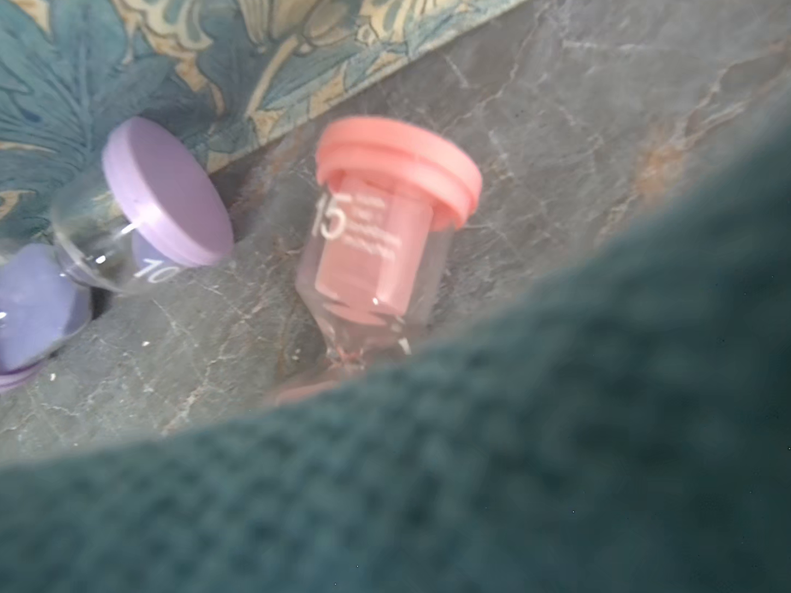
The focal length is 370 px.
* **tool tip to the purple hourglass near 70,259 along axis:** 39 mm
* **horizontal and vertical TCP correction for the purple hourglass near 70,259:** Left: 85 mm and up: 53 mm
